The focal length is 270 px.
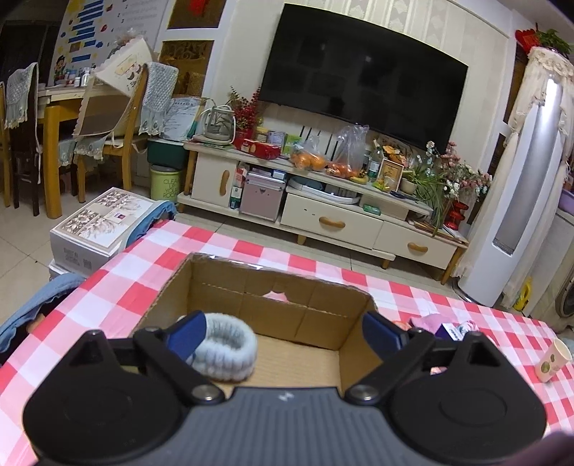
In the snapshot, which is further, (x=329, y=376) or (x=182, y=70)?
(x=182, y=70)

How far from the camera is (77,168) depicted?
4.202 ft

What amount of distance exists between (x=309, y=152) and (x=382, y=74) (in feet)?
2.162

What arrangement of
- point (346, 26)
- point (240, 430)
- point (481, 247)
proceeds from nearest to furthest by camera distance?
1. point (240, 430)
2. point (346, 26)
3. point (481, 247)

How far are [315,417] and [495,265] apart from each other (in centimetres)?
171.5

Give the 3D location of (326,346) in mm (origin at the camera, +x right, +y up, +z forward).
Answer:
(53, -123, 327)

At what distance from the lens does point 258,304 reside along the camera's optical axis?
11.84 inches

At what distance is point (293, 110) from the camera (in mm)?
1414

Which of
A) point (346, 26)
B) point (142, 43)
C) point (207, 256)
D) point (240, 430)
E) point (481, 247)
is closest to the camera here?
point (240, 430)

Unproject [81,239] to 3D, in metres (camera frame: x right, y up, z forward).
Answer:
(-0.375, 0.021, 0.390)

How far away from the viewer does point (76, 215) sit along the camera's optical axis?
434 millimetres

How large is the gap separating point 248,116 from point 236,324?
4.627 feet

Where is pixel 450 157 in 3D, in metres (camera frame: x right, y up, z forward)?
(1.017, 0.577, 1.347)

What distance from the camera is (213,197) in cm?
142.7

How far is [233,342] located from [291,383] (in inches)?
3.15

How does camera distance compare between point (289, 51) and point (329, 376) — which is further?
point (289, 51)

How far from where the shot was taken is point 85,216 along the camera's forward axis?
0.442m

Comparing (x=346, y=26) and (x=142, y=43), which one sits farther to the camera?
(x=346, y=26)

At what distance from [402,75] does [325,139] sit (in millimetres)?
627

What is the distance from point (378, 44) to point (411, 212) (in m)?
1.017

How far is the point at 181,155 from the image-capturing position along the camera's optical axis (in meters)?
1.375

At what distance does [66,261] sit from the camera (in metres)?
0.400

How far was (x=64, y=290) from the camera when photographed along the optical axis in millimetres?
276
